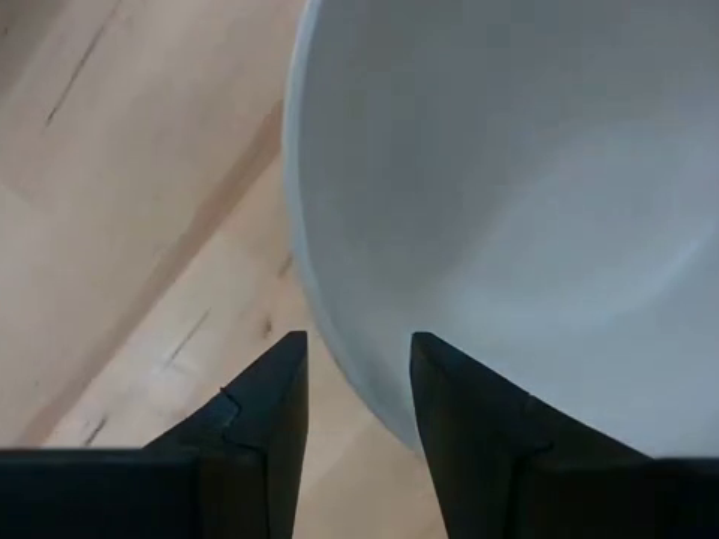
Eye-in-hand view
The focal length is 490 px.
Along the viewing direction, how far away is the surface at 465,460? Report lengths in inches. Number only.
3.1
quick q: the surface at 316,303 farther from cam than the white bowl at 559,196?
No
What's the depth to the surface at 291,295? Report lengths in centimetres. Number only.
16.0
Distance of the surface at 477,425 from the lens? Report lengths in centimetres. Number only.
7.4
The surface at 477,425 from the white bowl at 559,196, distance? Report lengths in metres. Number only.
0.111
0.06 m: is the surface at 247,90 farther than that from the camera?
Yes
